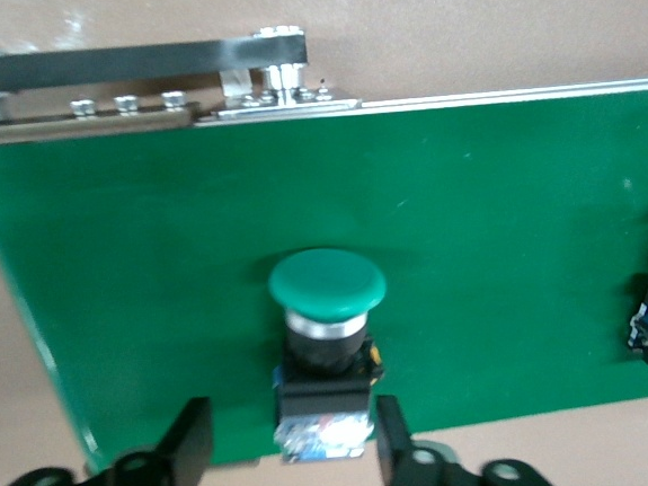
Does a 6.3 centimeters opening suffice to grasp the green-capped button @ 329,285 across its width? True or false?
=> true
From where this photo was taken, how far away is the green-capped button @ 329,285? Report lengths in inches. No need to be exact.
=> 6 inches
